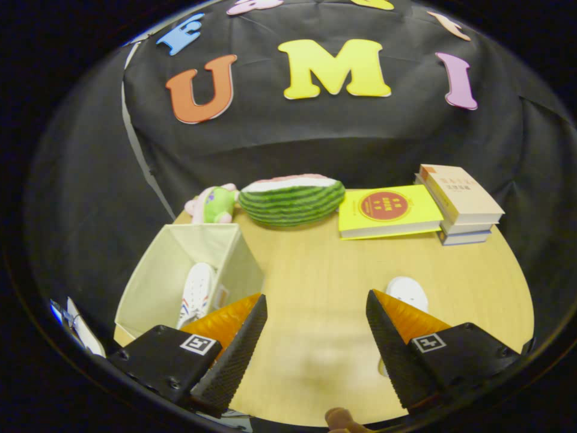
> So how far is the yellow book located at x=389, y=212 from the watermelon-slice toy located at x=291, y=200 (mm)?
Estimated: 252 millimetres.
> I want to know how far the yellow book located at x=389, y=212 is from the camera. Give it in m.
I'd say 0.478 metres.
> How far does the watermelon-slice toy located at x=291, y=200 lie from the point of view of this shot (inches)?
18.1 inches or so.
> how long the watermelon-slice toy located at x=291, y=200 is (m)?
I'd guess 0.281 metres.
